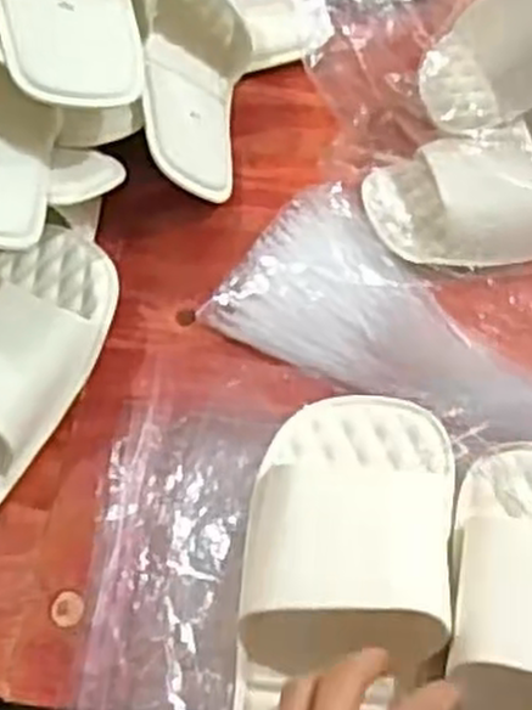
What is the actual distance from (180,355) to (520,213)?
0.24m

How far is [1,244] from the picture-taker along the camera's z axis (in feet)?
1.78

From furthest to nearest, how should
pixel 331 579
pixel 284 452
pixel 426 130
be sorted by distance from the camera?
1. pixel 426 130
2. pixel 284 452
3. pixel 331 579

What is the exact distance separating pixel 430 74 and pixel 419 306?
17.5 centimetres

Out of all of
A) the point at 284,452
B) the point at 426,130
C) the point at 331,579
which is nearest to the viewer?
the point at 331,579

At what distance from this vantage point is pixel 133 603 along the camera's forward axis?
0.52 m

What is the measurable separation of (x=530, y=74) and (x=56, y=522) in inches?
16.60

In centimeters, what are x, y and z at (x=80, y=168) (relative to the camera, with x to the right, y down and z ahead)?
(-12.3, -12.4, 61.7)

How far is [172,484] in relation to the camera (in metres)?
0.56

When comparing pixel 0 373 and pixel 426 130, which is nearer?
pixel 0 373

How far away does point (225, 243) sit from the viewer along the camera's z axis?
646 mm

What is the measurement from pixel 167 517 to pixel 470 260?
25.5cm

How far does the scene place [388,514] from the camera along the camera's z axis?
19.84 inches

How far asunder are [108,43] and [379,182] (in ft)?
0.67

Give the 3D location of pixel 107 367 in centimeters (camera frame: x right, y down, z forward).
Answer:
(-10.1, 0.7, 60.3)

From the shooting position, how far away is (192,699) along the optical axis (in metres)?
0.49

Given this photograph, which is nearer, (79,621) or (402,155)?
(79,621)

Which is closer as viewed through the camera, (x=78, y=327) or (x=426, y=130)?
(x=78, y=327)

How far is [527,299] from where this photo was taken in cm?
60.1

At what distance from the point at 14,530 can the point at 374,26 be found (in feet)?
1.40

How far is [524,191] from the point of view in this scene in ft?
1.97

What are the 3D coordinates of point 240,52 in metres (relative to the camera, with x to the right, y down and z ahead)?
(-0.019, -0.227, 0.690)

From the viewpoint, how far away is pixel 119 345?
60.9 cm
